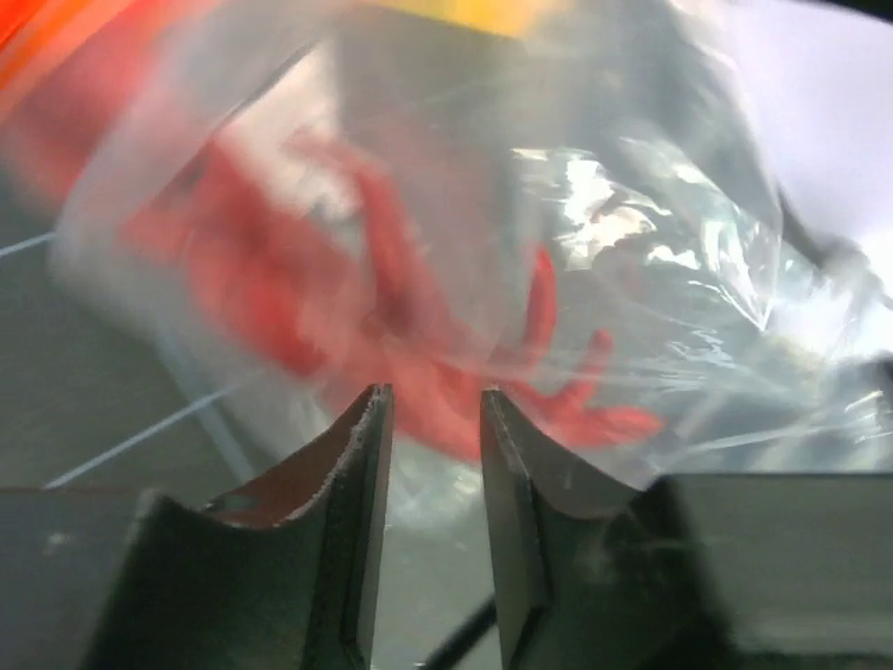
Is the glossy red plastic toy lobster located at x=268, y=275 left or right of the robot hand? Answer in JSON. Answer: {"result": "left"}
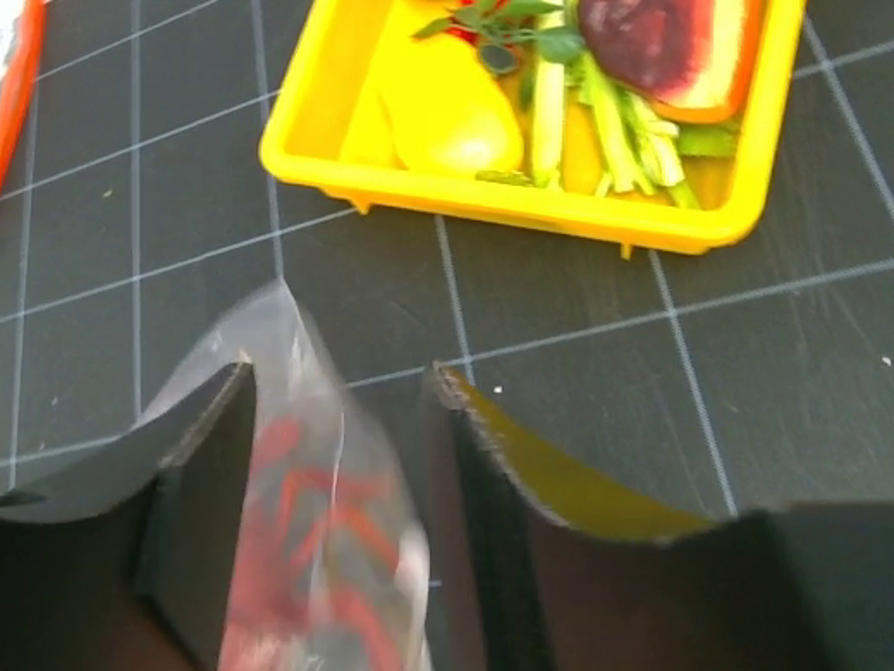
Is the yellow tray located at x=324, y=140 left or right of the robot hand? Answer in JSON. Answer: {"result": "left"}
